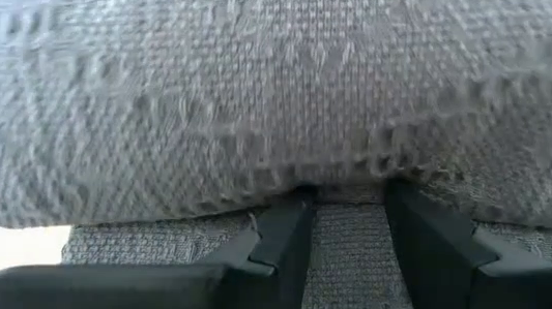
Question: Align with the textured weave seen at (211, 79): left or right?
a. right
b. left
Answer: b. left

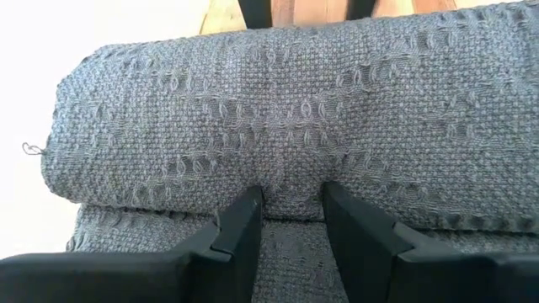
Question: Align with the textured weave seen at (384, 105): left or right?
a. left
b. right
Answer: b. right

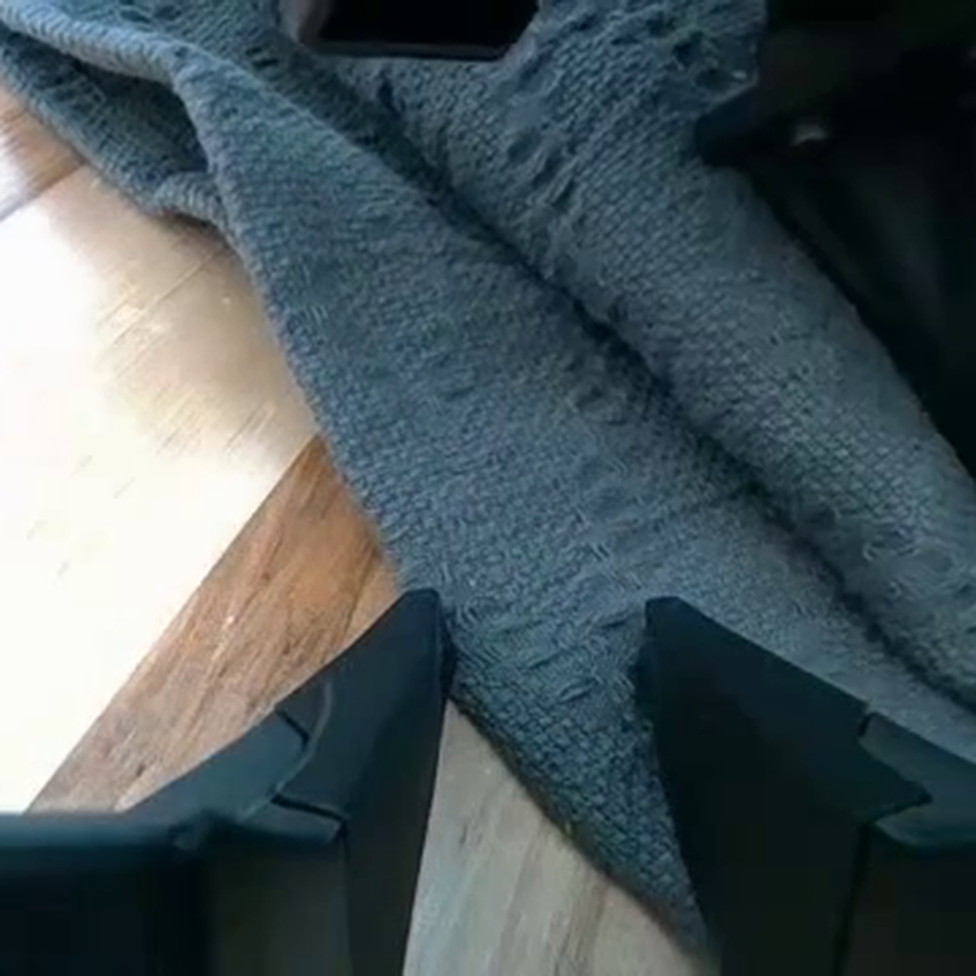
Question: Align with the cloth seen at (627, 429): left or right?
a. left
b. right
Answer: b. right

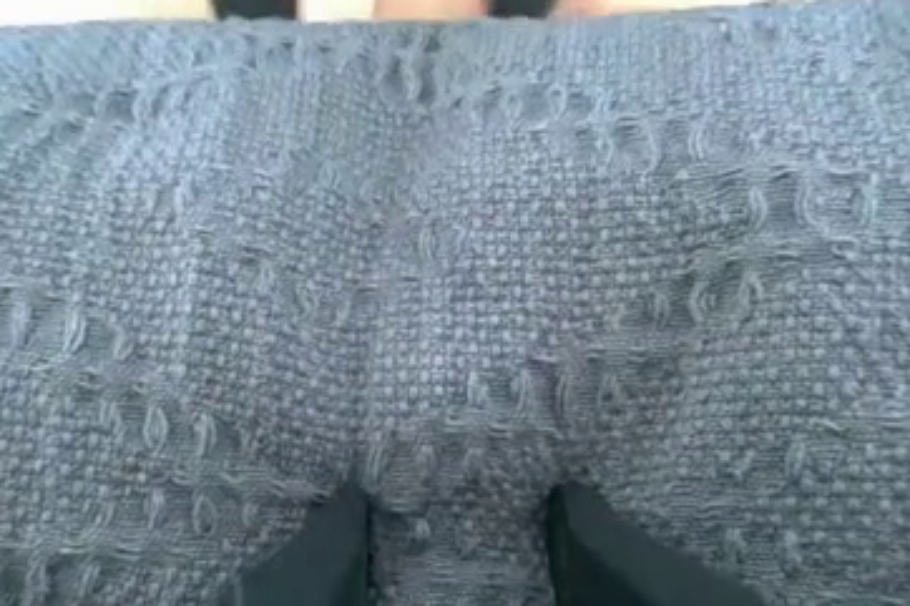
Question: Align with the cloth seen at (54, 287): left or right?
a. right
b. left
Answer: b. left

